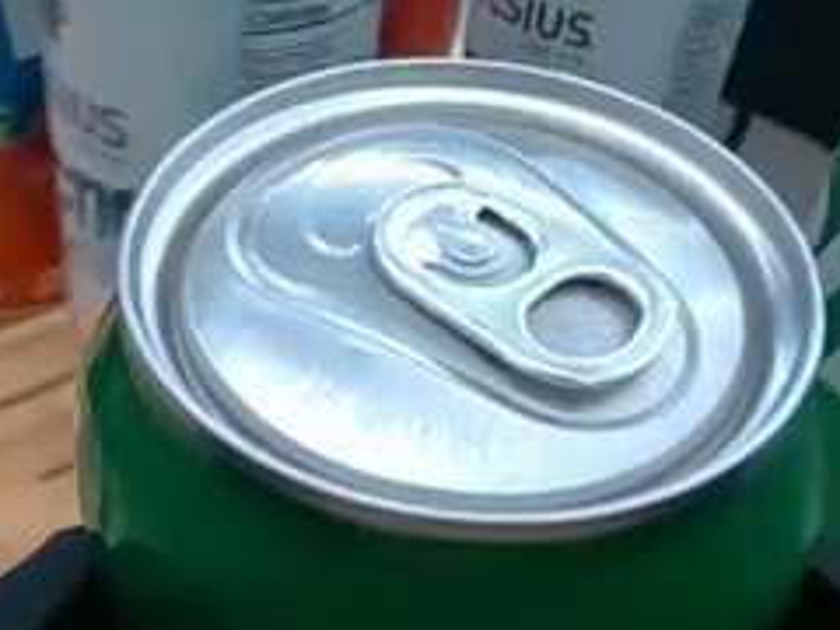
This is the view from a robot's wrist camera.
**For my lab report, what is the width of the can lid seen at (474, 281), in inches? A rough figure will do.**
2 inches.

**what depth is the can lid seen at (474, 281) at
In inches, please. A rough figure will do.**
3 inches.

